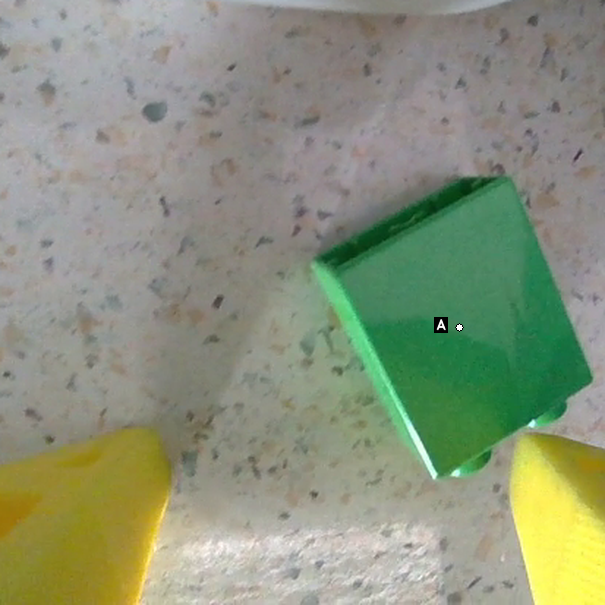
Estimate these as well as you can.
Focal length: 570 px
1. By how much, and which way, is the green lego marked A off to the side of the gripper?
19 mm to the right, roughly.
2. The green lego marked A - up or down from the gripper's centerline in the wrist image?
Direction: up.
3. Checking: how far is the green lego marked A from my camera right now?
The green lego marked A sits about 87 mm away.
